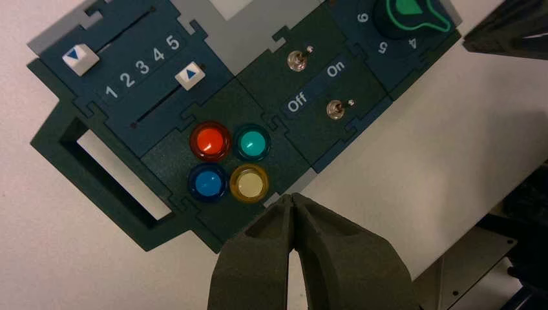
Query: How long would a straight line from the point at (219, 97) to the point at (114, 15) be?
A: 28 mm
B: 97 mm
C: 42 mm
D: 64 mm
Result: B: 97 mm
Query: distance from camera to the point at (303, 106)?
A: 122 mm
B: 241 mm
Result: B: 241 mm
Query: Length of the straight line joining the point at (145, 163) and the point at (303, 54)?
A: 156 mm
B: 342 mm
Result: A: 156 mm
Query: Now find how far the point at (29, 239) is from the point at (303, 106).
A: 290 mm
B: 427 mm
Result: A: 290 mm
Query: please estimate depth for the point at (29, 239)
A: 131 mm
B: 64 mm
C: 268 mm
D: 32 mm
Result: C: 268 mm
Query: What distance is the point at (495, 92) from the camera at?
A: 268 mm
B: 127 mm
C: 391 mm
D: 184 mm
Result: C: 391 mm
